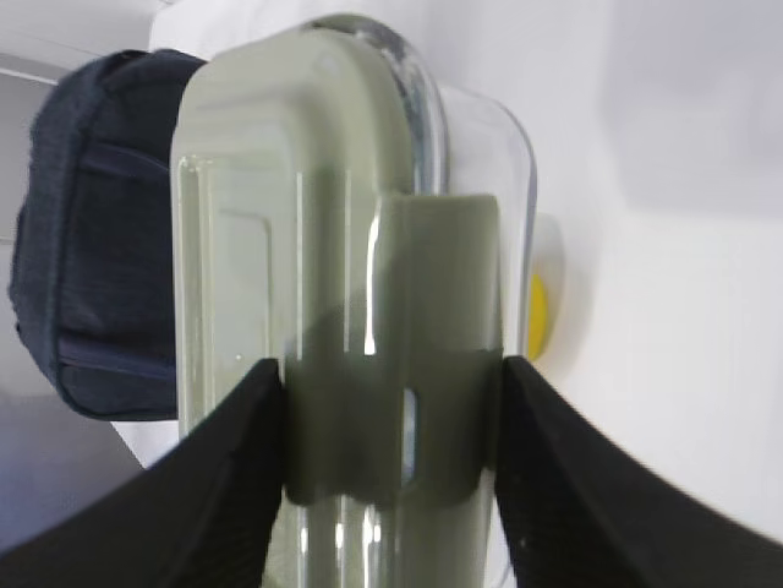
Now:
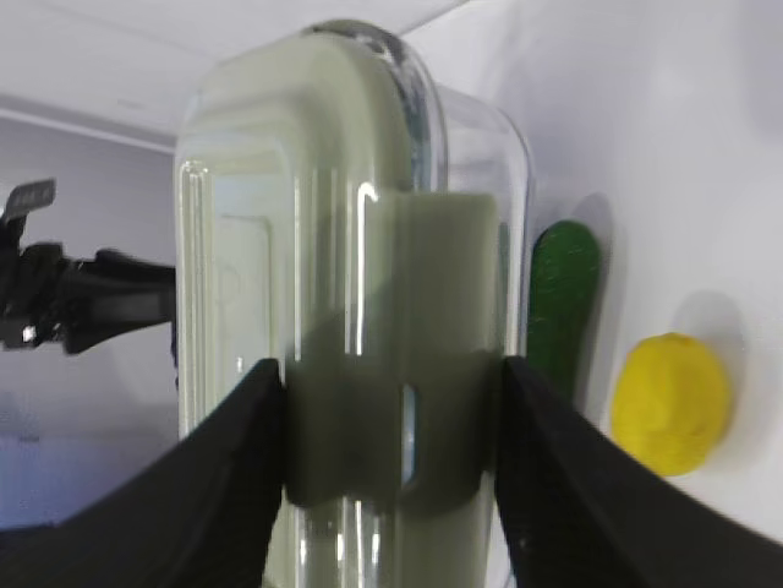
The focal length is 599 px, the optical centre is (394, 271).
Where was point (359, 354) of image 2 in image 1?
moved
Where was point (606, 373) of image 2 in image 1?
hidden
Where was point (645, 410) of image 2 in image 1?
hidden
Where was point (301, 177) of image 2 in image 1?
moved
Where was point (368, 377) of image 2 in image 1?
moved
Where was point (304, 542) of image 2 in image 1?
moved
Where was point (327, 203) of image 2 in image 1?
moved
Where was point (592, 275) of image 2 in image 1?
hidden
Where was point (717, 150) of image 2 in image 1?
[521, 90]
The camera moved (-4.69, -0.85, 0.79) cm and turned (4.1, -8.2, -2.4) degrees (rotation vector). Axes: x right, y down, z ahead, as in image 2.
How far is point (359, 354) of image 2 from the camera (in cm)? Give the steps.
Match in image 1: it moved, so can't triangulate
Depth ≈ 9.9 cm
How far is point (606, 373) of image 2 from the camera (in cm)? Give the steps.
Match in image 1: hidden, so can't triangulate
Depth ≈ 35.3 cm
